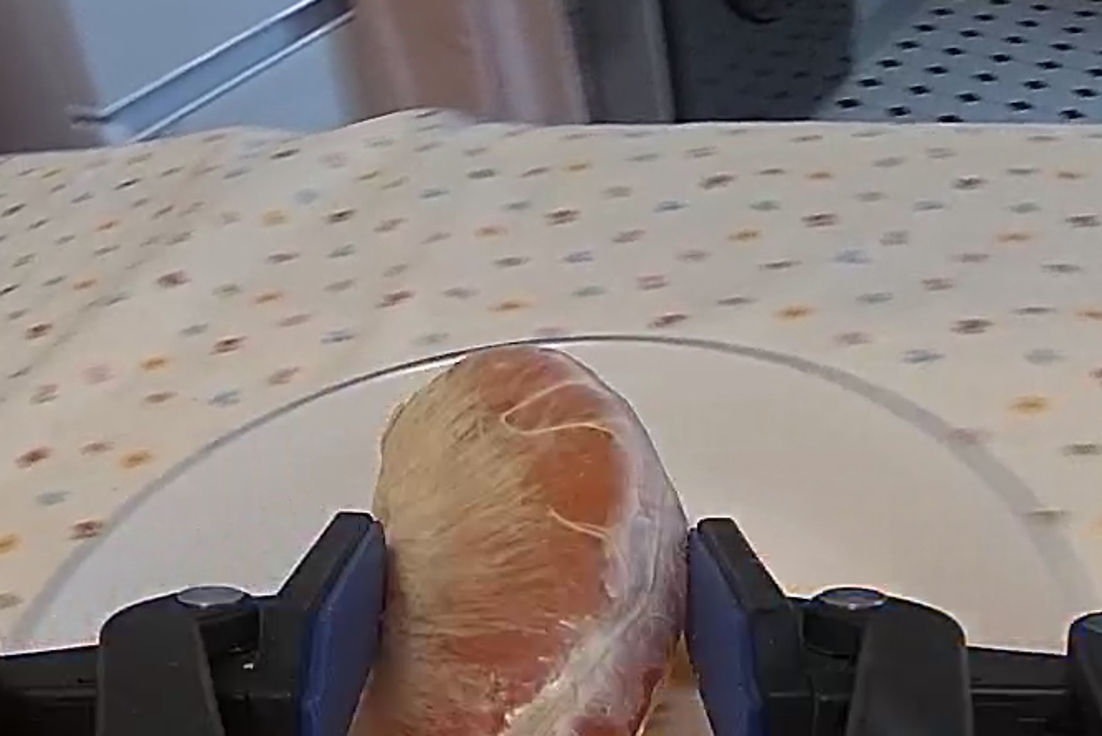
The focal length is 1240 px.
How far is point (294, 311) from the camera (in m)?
0.399
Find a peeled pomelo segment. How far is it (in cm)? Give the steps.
Pixel: (537, 540)
Edges: (387, 604), (664, 665)
Span in the image = sqrt((664 - 387)^2 + (665 - 604)^2) = 284 px
Actual span ≈ 3.0 cm
Distance from the camera = focal length * actual span / span in the image = 1240 * 3.0 / 284 = 13.1 cm
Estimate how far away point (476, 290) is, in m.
0.392
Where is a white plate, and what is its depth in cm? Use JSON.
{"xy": [840, 480], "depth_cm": 25.0}
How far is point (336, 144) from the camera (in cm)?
49.5
